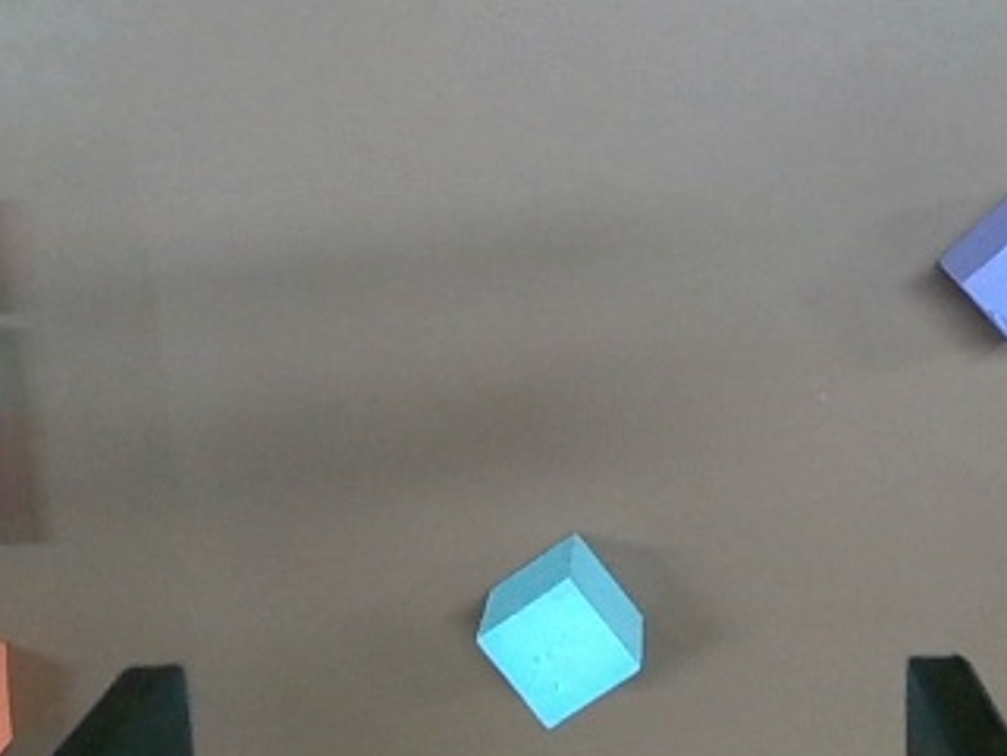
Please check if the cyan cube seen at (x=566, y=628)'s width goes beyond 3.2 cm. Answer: Yes.
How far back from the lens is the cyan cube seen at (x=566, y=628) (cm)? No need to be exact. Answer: Around 61 cm.
